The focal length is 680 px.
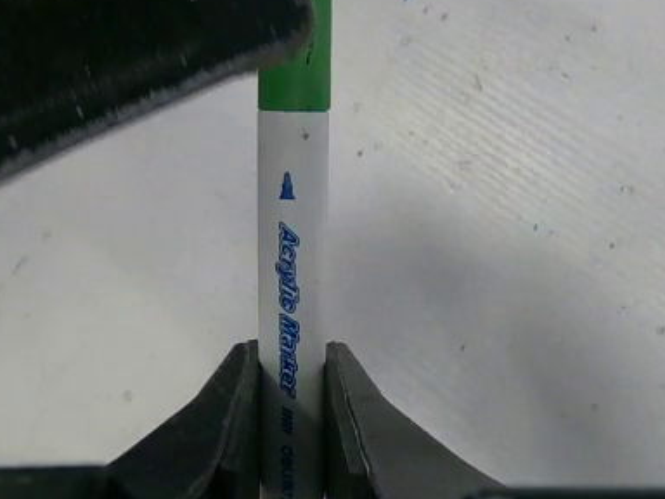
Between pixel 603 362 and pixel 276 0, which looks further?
pixel 603 362

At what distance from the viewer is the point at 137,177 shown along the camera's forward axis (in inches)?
11.96

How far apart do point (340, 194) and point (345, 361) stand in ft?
0.45

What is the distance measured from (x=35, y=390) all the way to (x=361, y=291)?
0.559ft

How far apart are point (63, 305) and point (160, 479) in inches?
10.18

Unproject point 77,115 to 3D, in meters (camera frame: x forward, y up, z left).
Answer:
(0.060, 0.012, 0.023)

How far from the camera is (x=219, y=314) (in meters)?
0.28

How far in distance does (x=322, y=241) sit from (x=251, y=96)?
0.586 ft

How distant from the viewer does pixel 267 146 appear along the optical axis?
11.5 centimetres

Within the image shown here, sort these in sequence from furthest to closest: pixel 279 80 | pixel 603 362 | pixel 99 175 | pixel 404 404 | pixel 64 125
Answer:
pixel 99 175
pixel 404 404
pixel 603 362
pixel 279 80
pixel 64 125

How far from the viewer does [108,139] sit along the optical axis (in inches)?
12.41

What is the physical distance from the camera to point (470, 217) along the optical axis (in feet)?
0.78

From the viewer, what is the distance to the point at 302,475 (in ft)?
0.41

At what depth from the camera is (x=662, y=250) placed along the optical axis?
212 mm

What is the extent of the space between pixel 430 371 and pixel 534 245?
0.06 metres

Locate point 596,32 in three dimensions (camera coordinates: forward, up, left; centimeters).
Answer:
(22.9, 7.2, -8.7)

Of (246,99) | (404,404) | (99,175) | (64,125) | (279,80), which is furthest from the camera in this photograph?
(99,175)

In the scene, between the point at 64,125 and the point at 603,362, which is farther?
the point at 603,362

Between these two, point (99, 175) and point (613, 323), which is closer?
point (613, 323)

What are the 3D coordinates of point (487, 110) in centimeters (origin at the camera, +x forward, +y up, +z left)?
(24.1, 4.9, -5.4)

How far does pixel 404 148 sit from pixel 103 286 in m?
0.15

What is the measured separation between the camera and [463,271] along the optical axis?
237 mm

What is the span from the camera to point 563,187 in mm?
227
